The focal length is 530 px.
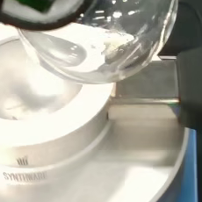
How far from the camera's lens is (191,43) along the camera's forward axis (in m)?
0.421

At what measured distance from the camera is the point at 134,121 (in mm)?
244

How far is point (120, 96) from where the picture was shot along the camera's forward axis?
0.769 ft

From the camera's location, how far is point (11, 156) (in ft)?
0.724

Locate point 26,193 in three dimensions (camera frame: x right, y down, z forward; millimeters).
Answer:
(-32, 40, 229)

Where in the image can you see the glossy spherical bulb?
(108, 17)

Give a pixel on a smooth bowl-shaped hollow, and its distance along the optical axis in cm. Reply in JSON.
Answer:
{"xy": [24, 97], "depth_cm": 25.1}

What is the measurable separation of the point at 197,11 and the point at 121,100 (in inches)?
9.16

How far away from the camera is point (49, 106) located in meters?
0.244

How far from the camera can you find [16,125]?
22.1 cm

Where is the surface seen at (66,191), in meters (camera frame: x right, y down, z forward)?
(-0.015, 0.039, 0.228)

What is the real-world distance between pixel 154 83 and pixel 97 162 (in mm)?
43

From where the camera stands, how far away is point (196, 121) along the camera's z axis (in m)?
0.231

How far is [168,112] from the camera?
9.35 inches

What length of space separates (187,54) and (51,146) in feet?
0.250
